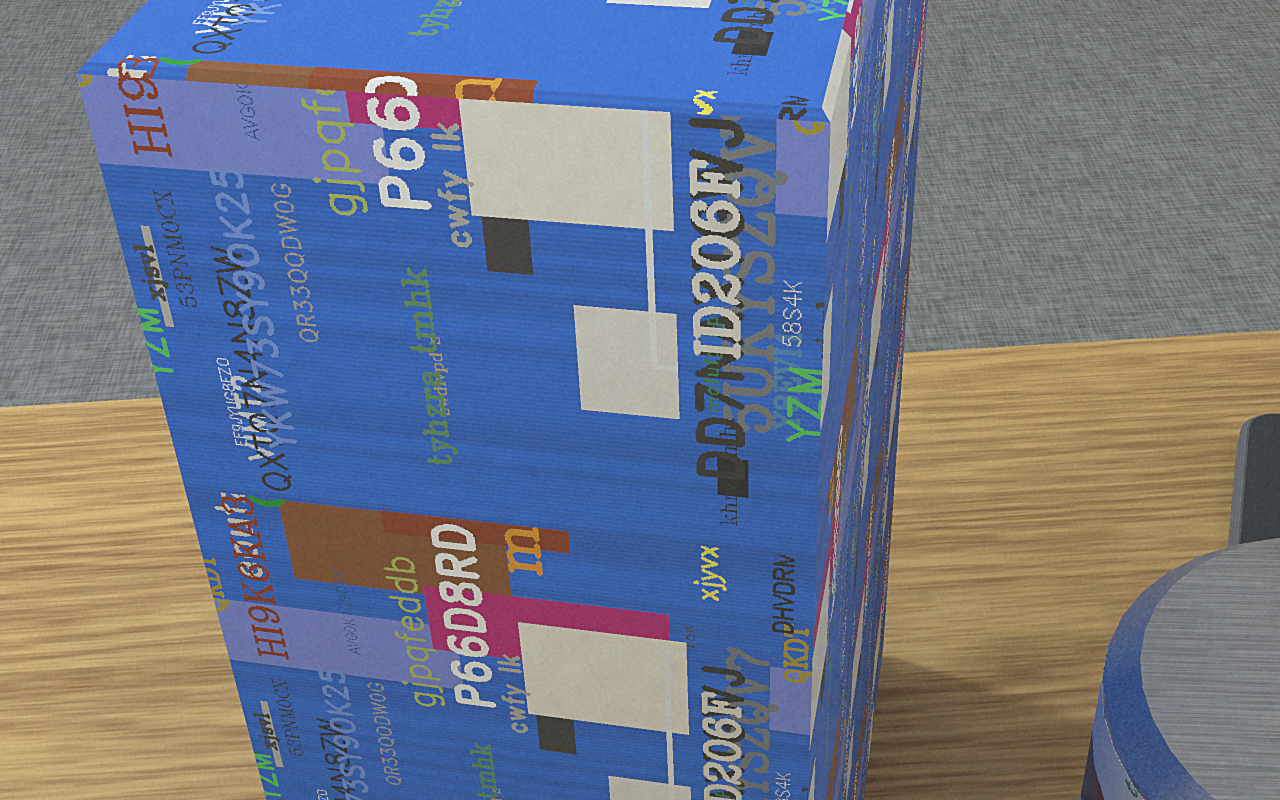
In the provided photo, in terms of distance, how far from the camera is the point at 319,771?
7.69 inches

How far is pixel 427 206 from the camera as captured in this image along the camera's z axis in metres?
0.145

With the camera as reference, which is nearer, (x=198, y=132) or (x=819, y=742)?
(x=198, y=132)

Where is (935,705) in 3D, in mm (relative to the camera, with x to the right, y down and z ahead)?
(64, 66, 372)

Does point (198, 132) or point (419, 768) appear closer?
point (198, 132)

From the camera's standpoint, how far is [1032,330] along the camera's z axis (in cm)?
174.7

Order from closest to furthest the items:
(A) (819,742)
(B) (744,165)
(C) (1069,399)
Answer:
(B) (744,165), (A) (819,742), (C) (1069,399)

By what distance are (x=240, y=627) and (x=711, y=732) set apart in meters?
0.051

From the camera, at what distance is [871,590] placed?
291 millimetres

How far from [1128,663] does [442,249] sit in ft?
0.373

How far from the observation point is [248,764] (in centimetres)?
36.6

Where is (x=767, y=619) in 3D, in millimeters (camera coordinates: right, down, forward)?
(12, 21, 166)

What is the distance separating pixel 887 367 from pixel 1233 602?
69 mm

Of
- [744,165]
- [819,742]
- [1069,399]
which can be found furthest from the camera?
[1069,399]

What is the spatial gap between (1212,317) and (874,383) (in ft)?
5.305

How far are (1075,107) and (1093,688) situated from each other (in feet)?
6.054

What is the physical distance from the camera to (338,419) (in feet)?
0.531

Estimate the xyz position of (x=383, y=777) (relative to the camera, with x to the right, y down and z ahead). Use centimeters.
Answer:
(-2.9, 4.3, 19.4)

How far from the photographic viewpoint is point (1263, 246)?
6.081 ft

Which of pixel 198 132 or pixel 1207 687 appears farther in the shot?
pixel 1207 687

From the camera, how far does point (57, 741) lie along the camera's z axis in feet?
1.226

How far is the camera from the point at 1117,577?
40.2cm

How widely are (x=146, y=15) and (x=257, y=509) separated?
5.0cm
